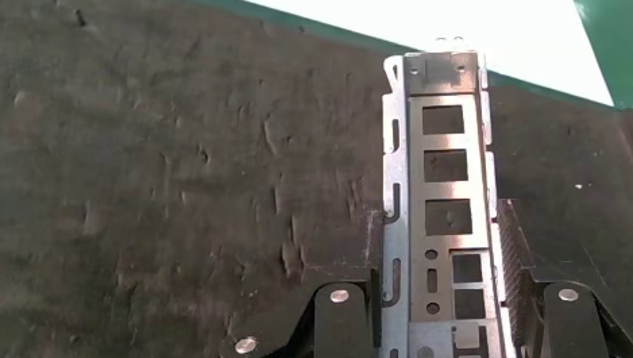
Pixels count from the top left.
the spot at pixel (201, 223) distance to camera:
0.179 m
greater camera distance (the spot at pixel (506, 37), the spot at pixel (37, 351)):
The spot at pixel (506, 37)
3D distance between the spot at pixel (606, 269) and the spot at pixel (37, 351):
0.209 m
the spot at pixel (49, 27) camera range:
0.189 m
